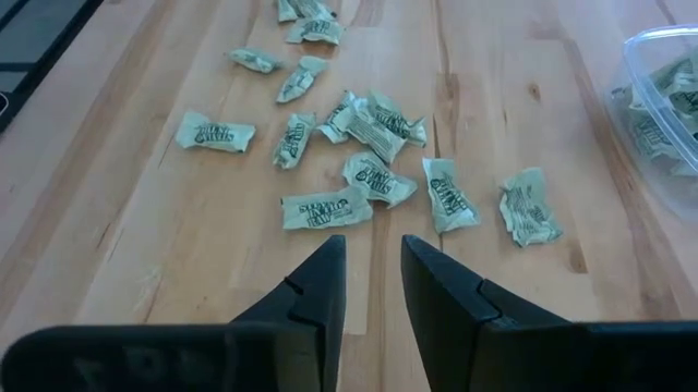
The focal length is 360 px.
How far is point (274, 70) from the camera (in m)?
0.318
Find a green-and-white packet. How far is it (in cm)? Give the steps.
Location: (527, 212)
Edge pixels: (503, 217), (546, 203)
Size in the image = sqrt((546 - 503)^2 + (217 - 203)^2) = 45 px
Actual size: about 3.1 cm
Depth = focal length * actual size / size in the image = 360 * 3.1 / 45 = 24.8 cm
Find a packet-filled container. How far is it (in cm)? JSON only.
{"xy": [650, 98], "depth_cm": 23.5}
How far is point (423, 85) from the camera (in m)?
0.298
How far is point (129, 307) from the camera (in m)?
0.215
